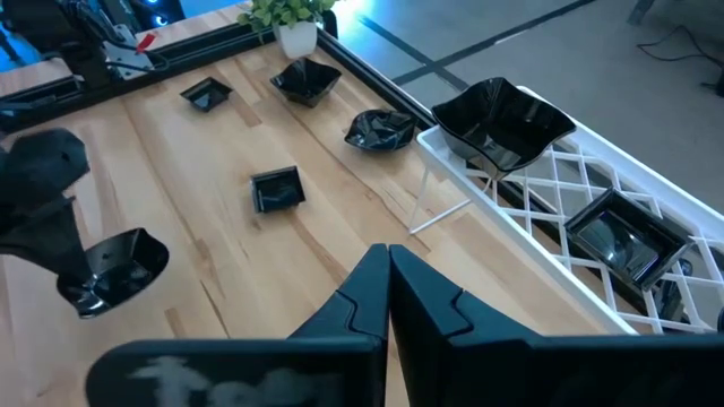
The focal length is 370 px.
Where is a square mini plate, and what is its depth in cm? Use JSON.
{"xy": [277, 192], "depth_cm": 46.9}
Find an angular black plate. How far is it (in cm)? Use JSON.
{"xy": [617, 231], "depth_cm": 26.8}
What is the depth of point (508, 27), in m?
2.42
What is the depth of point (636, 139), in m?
1.80
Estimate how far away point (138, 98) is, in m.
0.60
